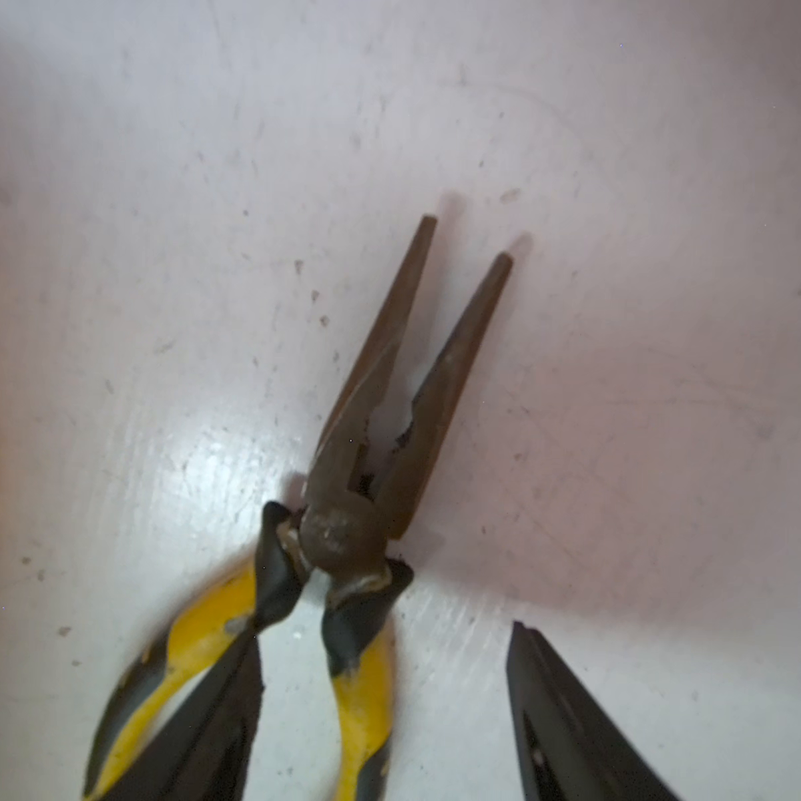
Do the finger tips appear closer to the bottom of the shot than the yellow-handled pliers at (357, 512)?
Yes.
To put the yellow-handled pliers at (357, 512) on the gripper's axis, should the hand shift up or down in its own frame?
Up.
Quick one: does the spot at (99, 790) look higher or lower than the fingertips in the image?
Lower.
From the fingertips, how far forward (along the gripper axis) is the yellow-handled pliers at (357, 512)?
Approx. 0.8 centimetres.
